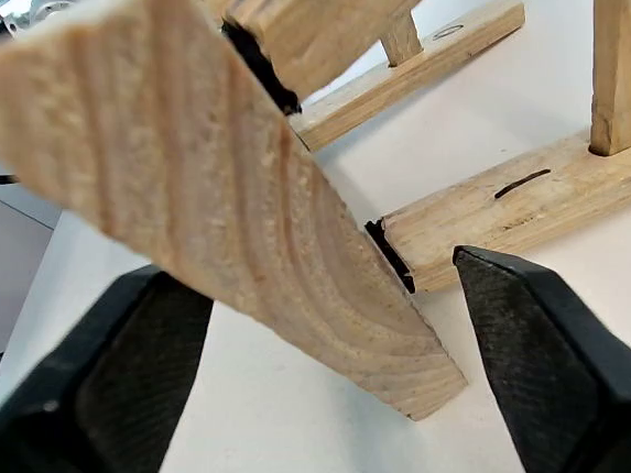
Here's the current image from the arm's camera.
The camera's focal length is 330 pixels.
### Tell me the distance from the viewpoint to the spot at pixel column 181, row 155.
Somewhere near 53 mm.

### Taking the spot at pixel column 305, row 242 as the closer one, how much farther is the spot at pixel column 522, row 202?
I'd say 65 mm.

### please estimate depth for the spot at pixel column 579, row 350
That's 51 mm.

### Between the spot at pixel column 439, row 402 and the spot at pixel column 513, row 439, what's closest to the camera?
Pretty sure it's the spot at pixel column 513, row 439.

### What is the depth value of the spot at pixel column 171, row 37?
Approximately 46 mm.

